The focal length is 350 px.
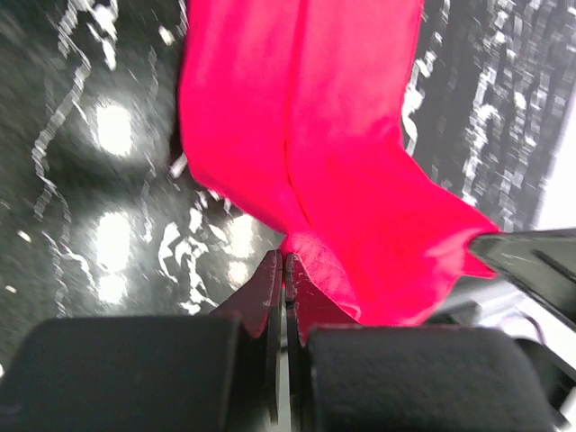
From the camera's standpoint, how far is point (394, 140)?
0.30 m

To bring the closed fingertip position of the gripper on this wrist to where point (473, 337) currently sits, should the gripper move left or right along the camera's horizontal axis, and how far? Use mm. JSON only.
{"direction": "right", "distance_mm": 19}

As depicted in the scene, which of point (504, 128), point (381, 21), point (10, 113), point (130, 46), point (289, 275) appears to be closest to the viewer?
point (289, 275)

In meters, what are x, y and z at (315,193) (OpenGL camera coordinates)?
(0.019, 0.019, -0.251)

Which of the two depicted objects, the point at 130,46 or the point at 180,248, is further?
the point at 180,248

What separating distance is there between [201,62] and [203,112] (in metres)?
0.03

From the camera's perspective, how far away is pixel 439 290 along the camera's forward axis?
0.21 metres

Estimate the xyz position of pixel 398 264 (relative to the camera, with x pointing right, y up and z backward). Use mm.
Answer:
(65, -27, -209)

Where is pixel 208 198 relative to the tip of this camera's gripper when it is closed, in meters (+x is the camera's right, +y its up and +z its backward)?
(-0.053, 0.033, -0.087)

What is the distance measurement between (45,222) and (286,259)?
13.9cm

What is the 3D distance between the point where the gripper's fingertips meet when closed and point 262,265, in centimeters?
2.3

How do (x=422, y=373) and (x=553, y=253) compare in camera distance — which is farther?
(x=553, y=253)

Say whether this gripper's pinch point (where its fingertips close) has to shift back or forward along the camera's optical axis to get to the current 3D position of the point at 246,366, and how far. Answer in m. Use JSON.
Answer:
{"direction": "back", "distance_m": 0.106}

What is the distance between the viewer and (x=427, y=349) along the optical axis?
0.03 meters

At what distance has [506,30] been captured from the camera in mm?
387

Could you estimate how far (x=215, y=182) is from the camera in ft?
0.71

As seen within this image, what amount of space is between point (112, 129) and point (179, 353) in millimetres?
193

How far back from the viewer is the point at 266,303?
0.298 ft

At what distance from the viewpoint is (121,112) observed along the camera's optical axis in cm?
19.3

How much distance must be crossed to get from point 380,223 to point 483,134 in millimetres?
276

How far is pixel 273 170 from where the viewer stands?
0.24 meters

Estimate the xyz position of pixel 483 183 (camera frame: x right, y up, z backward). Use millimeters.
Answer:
(251, 47, -449)

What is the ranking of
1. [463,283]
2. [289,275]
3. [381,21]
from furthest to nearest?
[463,283]
[381,21]
[289,275]

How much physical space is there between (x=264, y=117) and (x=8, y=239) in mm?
161

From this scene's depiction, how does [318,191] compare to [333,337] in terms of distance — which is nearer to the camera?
[333,337]

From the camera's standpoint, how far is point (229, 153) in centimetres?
21.9

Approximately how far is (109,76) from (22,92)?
4.0 centimetres
